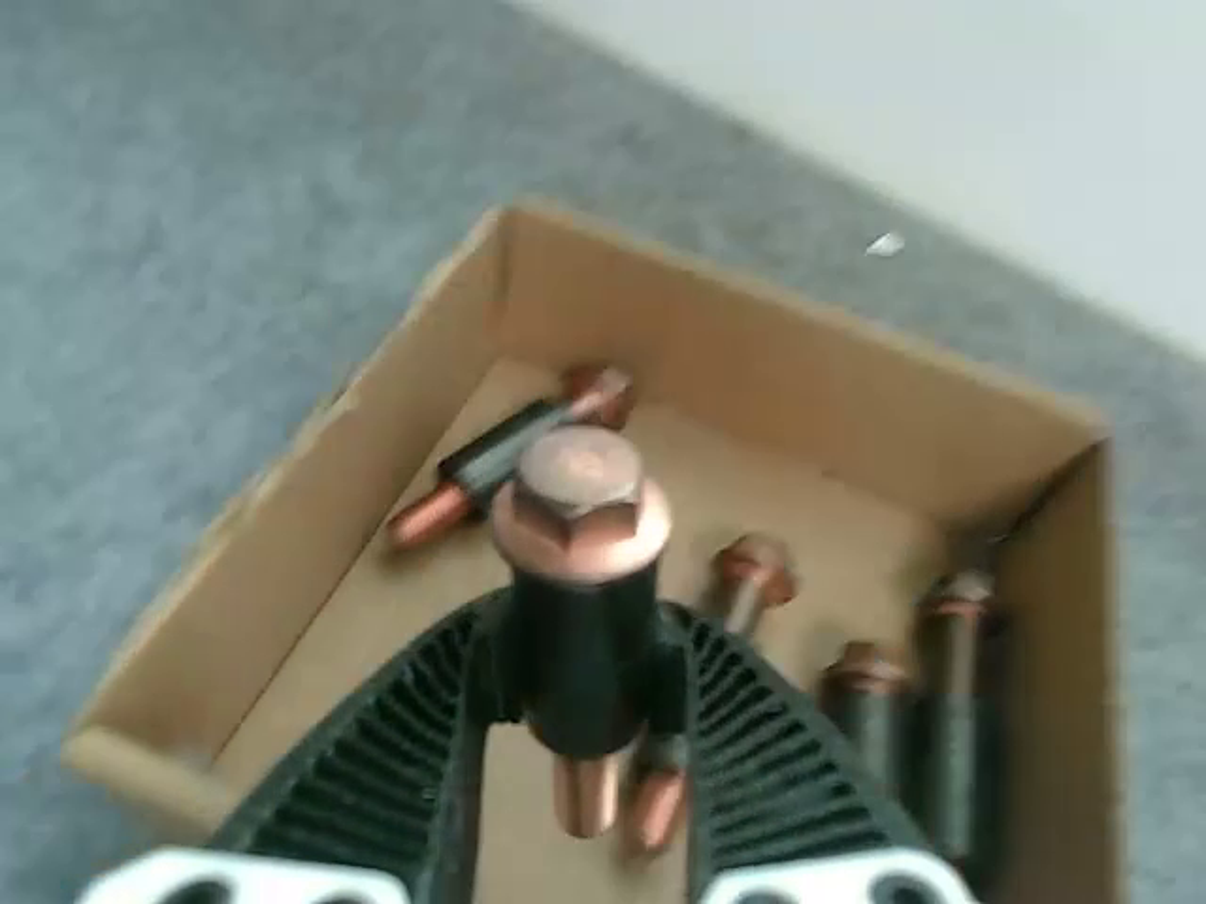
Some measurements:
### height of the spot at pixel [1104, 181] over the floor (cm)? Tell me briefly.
The spot at pixel [1104, 181] is 4.2 centimetres above the floor.

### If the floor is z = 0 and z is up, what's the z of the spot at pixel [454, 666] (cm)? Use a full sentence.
Measured up from the floor, the spot at pixel [454, 666] is at 7.8 centimetres.

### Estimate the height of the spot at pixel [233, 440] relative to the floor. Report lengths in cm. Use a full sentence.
Relative to the floor, the height of the spot at pixel [233, 440] is 0.0 centimetres.

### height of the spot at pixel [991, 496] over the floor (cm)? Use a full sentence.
Relative to the floor, the height of the spot at pixel [991, 496] is 2.1 centimetres.

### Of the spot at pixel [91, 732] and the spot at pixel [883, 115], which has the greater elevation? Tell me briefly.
The one that's higher is the spot at pixel [91, 732].

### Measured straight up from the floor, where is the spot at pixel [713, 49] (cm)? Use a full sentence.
Measured up from the floor, the spot at pixel [713, 49] is at 2.2 centimetres.

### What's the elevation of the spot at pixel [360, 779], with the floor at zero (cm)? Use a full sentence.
Measured up from the floor, the spot at pixel [360, 779] is at 8.9 centimetres.

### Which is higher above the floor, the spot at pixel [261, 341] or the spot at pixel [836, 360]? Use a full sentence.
Of the spot at pixel [261, 341] and the spot at pixel [836, 360], the spot at pixel [836, 360] is higher.

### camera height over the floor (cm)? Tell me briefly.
The lens's height over the floor is 17.9 centimetres.

